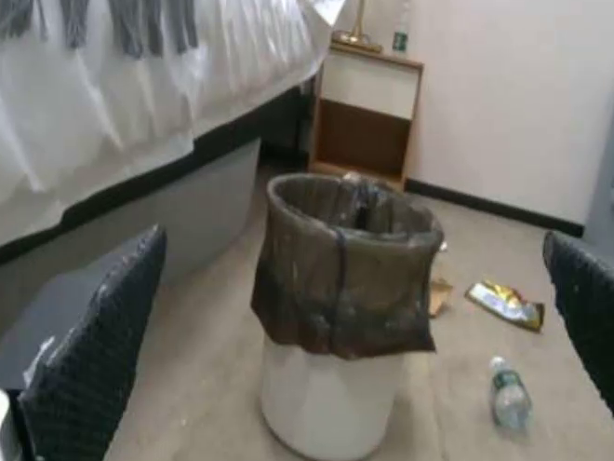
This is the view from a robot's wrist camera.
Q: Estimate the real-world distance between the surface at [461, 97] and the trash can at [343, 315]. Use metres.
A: 1.526 metres.
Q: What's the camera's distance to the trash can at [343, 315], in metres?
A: 0.528 metres.
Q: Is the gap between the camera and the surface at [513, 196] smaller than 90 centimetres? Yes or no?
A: No.
